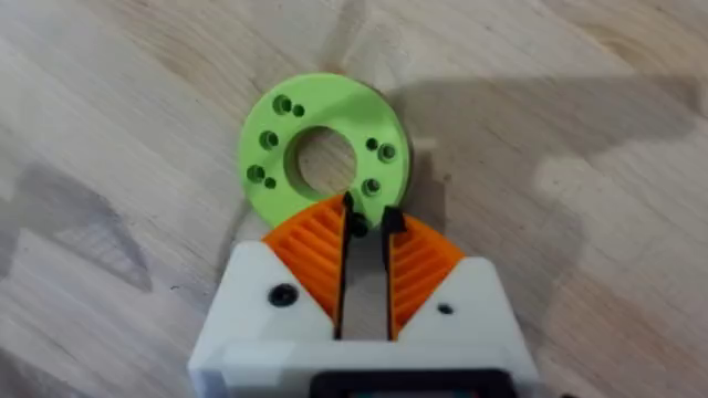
**Is pixel (461, 278) or is pixel (614, 190) the farther one from the camera?**
pixel (614, 190)

**Distance from camera: which is greater, pixel (365, 119) or pixel (239, 63)?**
pixel (239, 63)

**Distance from camera to pixel (82, 338): does it exceed 100mm?**
yes

